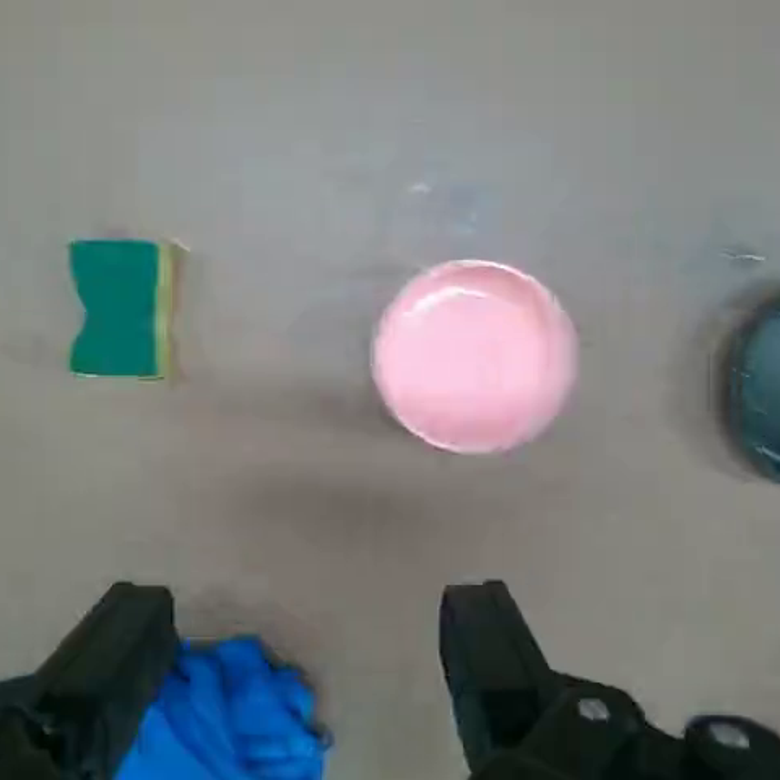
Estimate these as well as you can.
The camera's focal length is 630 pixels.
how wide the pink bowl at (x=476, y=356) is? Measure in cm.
Roughly 14.7 centimeters
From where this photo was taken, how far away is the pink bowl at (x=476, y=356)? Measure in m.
Roughly 0.482 meters
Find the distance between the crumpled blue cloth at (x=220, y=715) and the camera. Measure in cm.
Roughly 49.0 centimeters
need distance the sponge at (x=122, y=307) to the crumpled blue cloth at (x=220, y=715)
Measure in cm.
Roughly 32.4 centimeters
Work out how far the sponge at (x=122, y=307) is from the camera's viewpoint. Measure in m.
Roughly 0.466 meters
